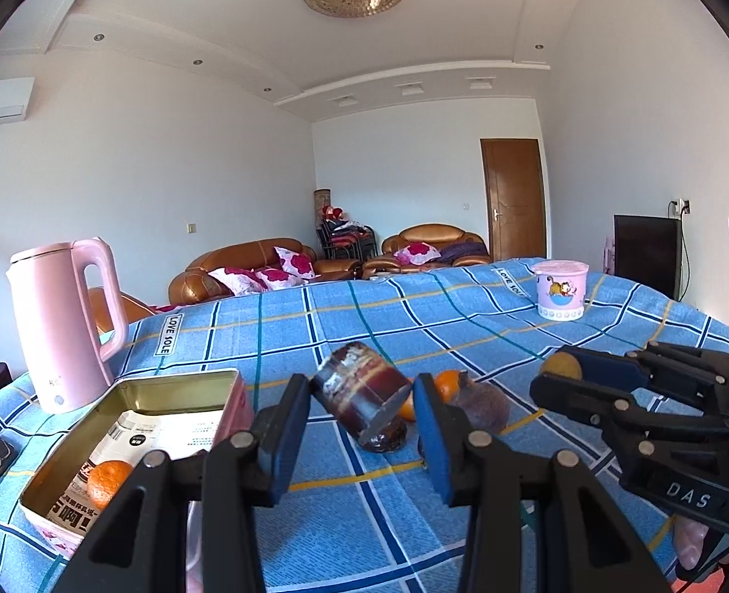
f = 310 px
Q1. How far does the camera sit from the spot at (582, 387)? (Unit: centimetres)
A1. 10.4 centimetres

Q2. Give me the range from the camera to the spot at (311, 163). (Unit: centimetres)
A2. 447.7 centimetres

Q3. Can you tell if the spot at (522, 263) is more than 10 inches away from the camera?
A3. yes

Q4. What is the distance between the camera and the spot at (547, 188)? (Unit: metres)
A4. 3.609 metres

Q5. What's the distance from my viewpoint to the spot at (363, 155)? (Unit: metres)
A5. 4.321 metres

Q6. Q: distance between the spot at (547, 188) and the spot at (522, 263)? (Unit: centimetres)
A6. 407.2 centimetres

